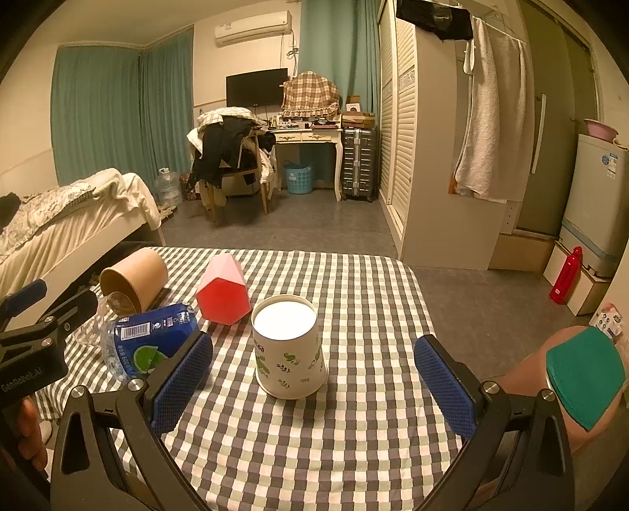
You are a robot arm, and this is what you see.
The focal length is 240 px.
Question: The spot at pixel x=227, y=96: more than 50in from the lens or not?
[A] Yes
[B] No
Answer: A

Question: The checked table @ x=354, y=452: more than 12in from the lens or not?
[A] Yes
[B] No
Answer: B

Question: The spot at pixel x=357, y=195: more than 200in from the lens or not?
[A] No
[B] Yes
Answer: A

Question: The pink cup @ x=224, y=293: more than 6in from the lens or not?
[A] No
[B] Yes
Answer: B

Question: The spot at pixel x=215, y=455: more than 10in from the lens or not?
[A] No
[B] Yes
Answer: A

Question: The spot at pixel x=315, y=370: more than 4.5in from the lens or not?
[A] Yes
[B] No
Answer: A

